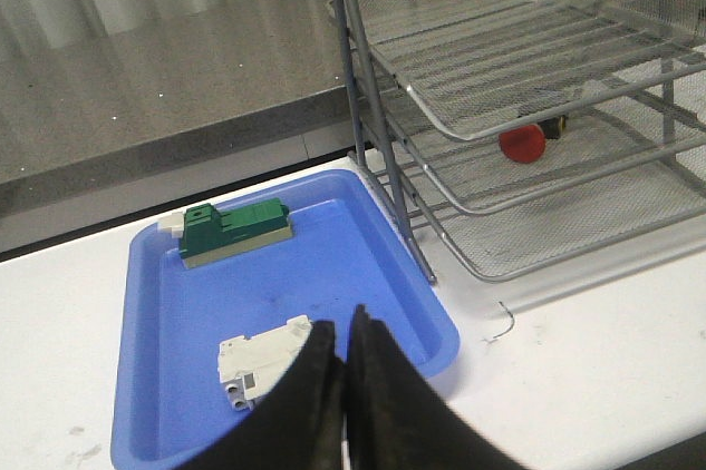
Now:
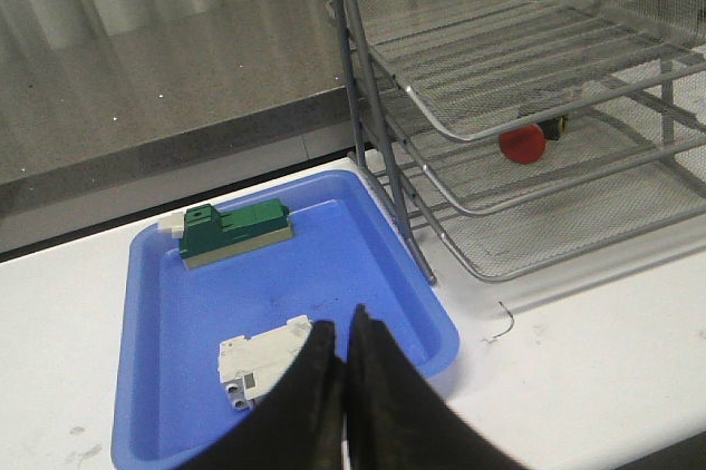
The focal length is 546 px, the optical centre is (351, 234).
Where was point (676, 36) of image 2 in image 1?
[677, 35]
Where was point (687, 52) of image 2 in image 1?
[688, 52]
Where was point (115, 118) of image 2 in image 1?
[115, 117]
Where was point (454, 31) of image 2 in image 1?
[454, 30]
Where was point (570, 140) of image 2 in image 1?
[570, 140]
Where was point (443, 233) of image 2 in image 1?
[443, 233]
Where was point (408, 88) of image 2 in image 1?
[409, 87]
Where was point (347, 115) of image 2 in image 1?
[347, 114]
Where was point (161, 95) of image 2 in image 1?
[160, 94]
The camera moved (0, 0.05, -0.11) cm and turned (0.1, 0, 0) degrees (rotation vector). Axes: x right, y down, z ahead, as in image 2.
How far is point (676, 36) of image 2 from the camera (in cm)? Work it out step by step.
Match in image 1: (677, 35)
Lens distortion: small
With the camera's turn undone = (677, 35) rotated by (-0.1, 0, 0) degrees = (677, 36)
Shift in x = 677 - 676 = 1 px, too small to triangulate
Depth ~ 44.2 cm
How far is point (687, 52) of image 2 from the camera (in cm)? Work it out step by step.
Match in image 1: (688, 52)
Lens distortion: small
With the camera's turn undone = (688, 52) rotated by (-0.1, 0, 0) degrees = (688, 53)
Shift in x = 688 - 687 = 1 px, too small to triangulate
Depth ~ 42.2 cm
